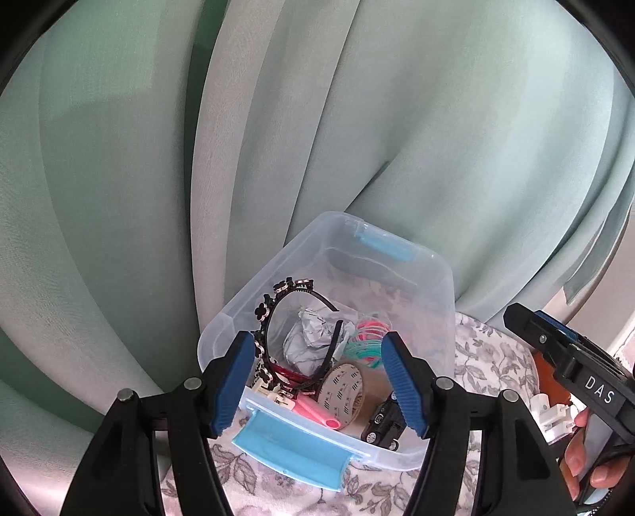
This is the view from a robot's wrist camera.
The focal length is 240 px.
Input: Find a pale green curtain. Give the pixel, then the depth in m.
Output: (437,139), 0.265 m
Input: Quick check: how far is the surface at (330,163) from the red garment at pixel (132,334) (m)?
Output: Not found
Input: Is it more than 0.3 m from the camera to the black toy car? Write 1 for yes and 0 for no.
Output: 0
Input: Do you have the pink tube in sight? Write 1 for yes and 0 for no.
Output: 1
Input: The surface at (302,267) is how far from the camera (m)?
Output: 0.332 m
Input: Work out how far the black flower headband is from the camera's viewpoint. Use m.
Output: 0.223 m
